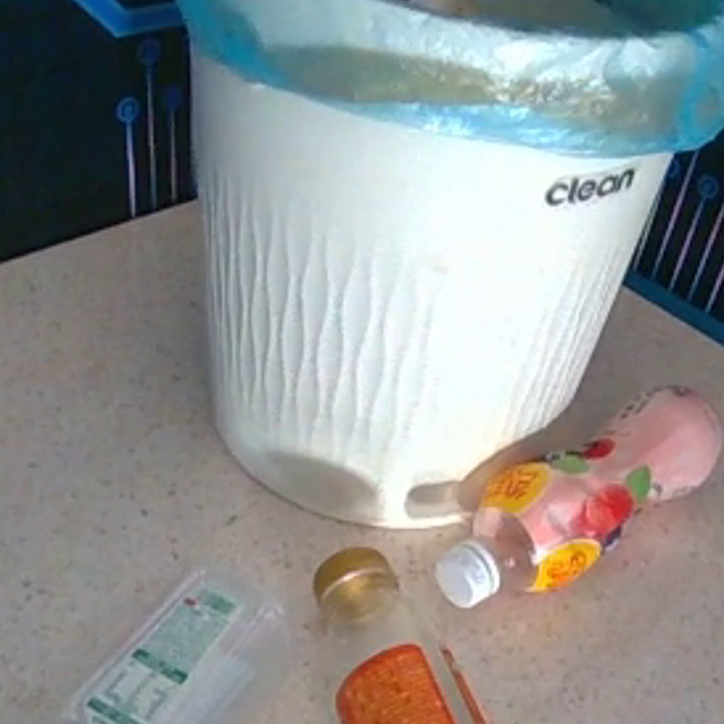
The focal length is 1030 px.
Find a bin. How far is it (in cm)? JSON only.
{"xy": [426, 188], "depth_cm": 42.9}
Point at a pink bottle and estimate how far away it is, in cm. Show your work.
Position in the image: (550, 513)
Endpoints: (553, 456), (604, 548)
Size in pixels = √((604 − 553)² + (548 − 456)²) = 105 px
True size ≈ 5.6 cm
Depth = focal length × true size / size in pixels = 1030 × 5.6 / 105 = 54.9 cm
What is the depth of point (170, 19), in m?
0.710
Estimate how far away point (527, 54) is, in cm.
38.4
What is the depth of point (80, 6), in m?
0.654
